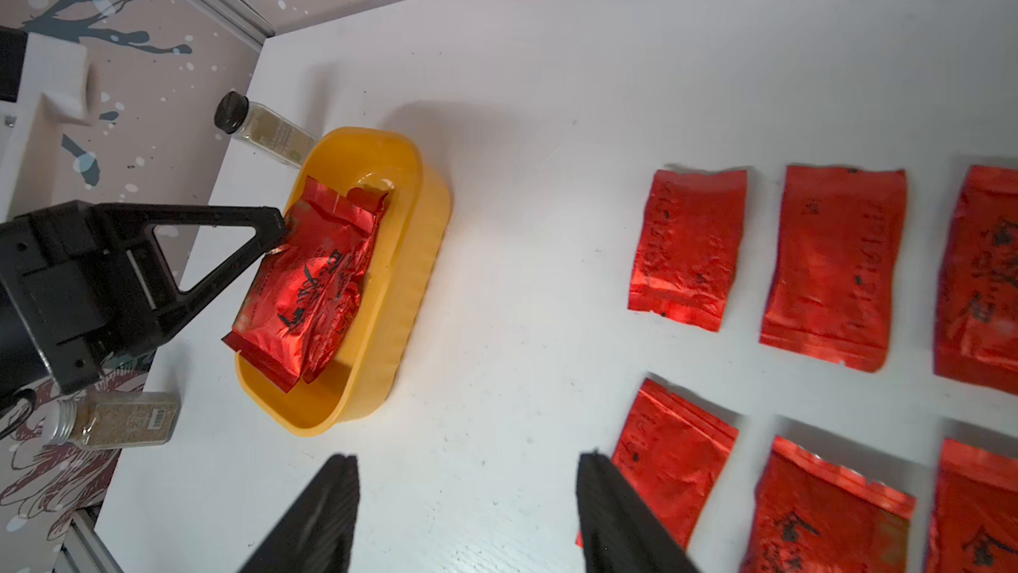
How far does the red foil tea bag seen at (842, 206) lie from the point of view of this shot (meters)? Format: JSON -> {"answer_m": 0.24}
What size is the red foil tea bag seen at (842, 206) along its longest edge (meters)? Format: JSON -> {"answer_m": 0.10}
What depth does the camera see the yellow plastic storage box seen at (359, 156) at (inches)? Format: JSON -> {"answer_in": 17}
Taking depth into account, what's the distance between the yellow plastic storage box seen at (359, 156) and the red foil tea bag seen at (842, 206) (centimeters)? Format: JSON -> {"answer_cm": 39}
